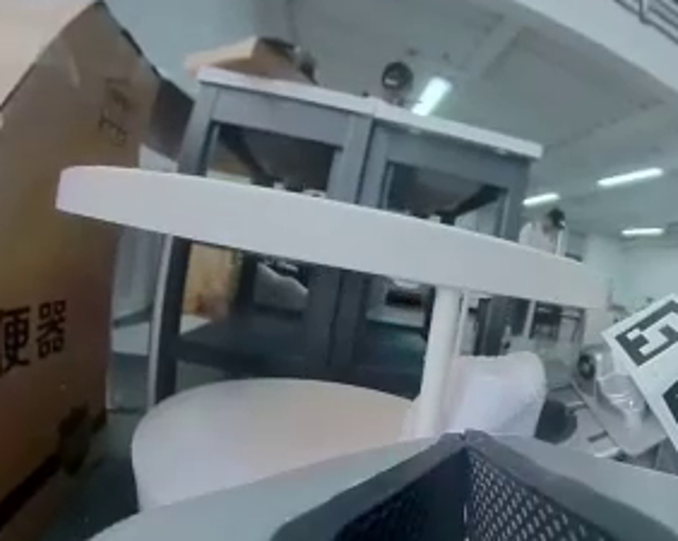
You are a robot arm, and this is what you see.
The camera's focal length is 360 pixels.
camera range to the spot at (364, 443) = 46 centimeters
nearer item, the spot at (614, 135) vs the spot at (604, 99) = The spot at (604, 99)
the spot at (450, 68) to the spot at (364, 443) straight line = 385 centimeters
the spot at (482, 75) depth from viewpoint = 327 centimeters
viewer distance to the spot at (450, 68) = 333 centimeters
the spot at (482, 75) distance from the spot at (330, 25) = 164 centimeters
farther from camera (the spot at (330, 25) vs the spot at (287, 212)) = The spot at (330, 25)
distance the spot at (614, 135) to the spot at (287, 212) = 482 centimeters
